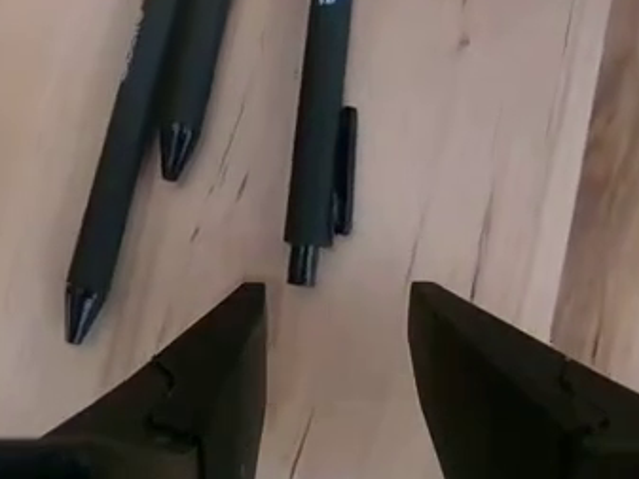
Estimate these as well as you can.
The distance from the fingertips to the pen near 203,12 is 8 cm.
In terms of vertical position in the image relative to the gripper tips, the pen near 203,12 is further up.
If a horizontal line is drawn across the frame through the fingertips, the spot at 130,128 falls above it.
